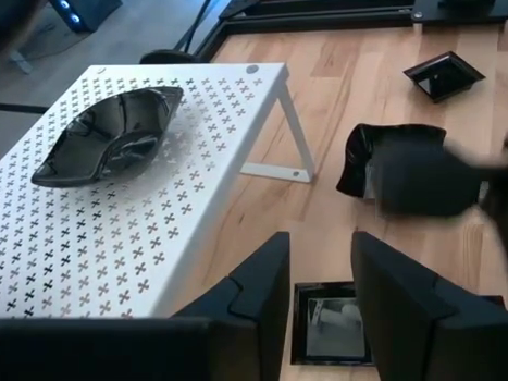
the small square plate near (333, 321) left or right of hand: right
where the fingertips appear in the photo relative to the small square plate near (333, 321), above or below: above
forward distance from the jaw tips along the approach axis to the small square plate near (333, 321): 129 mm
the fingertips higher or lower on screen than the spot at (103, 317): higher
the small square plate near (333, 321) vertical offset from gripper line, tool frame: 138 mm down
